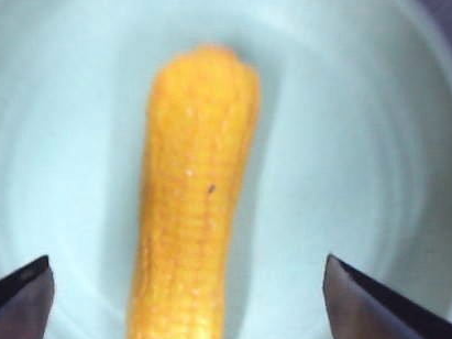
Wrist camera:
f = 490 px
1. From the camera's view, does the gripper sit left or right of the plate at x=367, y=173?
left
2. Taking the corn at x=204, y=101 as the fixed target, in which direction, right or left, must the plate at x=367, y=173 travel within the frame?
left
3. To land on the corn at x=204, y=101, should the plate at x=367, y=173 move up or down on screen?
up
